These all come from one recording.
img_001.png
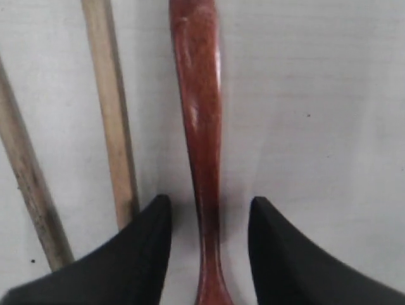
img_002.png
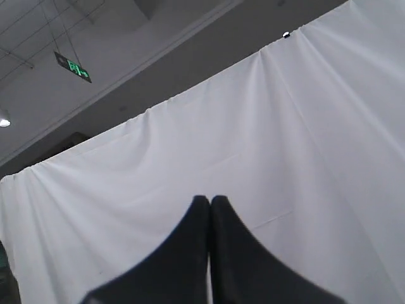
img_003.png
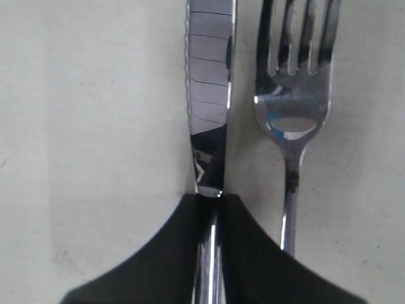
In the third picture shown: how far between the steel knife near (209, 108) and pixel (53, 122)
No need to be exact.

61mm.

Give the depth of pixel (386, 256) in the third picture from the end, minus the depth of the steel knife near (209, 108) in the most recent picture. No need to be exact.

27mm.

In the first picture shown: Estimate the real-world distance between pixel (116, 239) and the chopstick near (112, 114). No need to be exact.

42mm.

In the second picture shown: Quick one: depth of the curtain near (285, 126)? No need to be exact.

651mm.

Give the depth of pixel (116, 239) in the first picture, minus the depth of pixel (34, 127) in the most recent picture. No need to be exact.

-41mm.

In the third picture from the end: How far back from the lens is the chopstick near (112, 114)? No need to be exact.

106mm.

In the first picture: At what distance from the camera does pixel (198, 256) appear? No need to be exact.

126mm.

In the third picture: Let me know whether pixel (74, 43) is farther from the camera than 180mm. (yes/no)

No.

